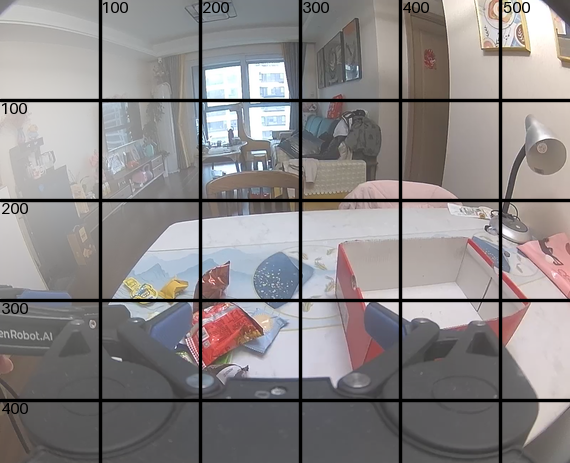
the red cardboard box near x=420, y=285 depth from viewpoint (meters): 0.48
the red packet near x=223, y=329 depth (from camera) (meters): 0.36
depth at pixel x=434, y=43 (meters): 1.66
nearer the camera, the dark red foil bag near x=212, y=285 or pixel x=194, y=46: dark red foil bag near x=212, y=285
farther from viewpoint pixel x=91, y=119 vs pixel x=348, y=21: pixel x=91, y=119
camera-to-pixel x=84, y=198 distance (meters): 2.09
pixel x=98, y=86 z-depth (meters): 2.45
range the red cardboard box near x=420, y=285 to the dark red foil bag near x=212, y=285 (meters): 0.40
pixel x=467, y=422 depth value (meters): 0.03
